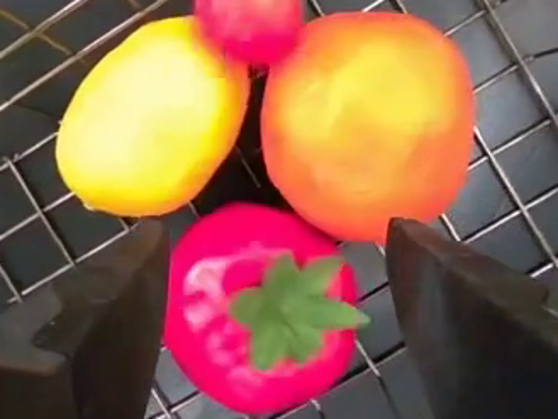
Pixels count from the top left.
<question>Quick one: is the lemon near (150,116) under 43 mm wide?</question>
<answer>No</answer>
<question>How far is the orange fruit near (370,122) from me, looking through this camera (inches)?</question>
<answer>6.2 in</answer>
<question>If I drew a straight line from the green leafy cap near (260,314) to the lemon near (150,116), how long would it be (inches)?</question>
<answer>2.8 in</answer>
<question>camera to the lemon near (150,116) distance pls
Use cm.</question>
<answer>17.4 cm</answer>
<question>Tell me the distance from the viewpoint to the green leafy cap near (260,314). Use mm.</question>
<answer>165 mm</answer>
